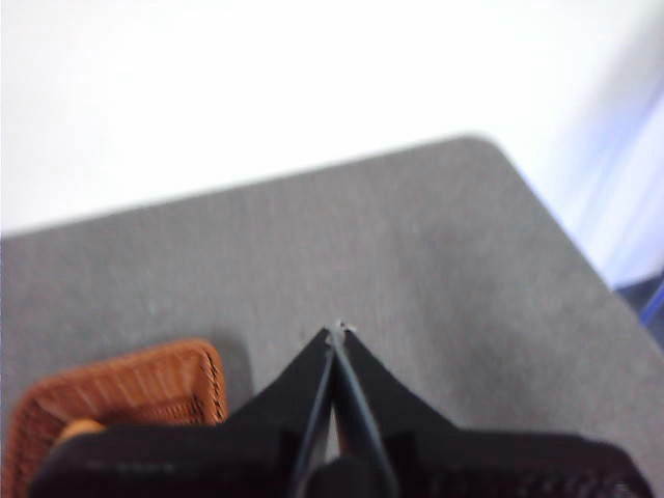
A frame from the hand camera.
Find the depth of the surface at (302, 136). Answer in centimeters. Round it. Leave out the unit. 68
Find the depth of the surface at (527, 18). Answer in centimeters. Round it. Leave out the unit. 64
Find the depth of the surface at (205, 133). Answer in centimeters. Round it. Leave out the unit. 63
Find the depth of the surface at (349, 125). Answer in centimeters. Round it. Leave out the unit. 69
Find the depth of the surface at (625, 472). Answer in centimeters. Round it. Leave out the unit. 5
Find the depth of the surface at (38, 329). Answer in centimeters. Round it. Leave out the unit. 56
